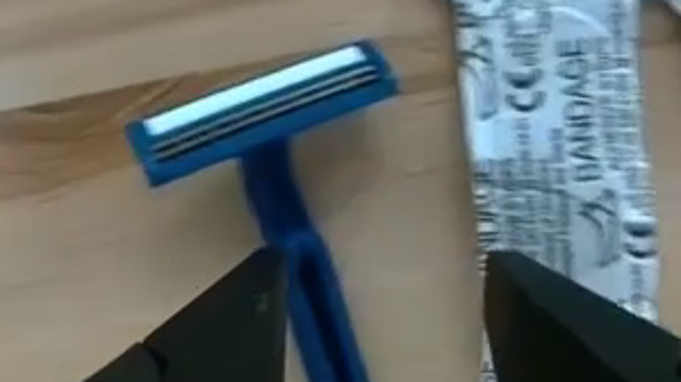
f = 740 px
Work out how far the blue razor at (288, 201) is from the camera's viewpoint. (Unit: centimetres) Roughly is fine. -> 12
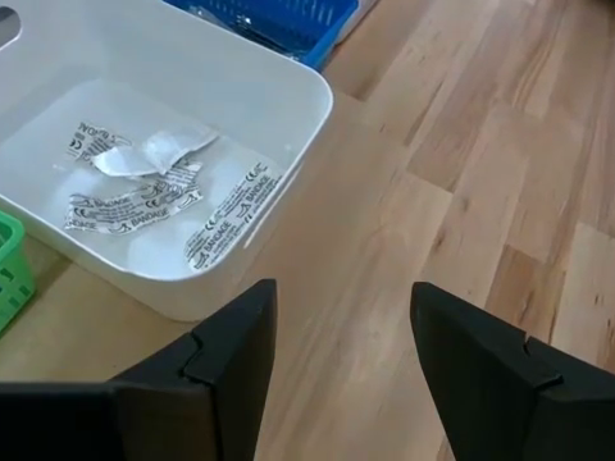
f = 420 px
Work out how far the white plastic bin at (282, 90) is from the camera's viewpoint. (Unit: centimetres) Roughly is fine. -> 23
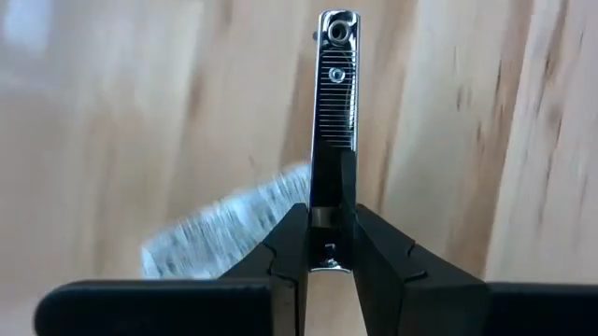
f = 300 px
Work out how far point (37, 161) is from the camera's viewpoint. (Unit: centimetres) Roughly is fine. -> 13
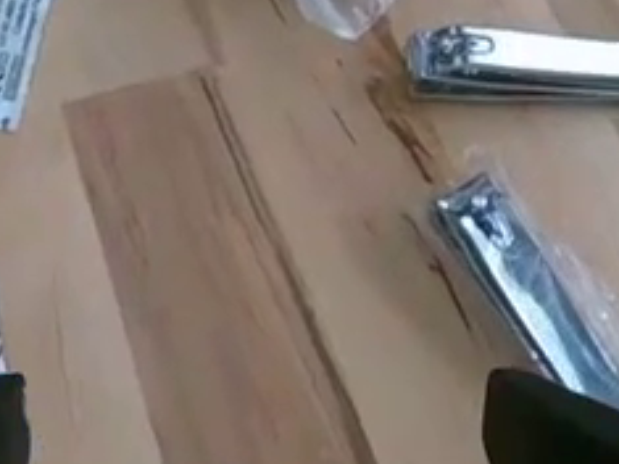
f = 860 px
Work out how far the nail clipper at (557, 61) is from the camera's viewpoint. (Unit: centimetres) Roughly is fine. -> 22
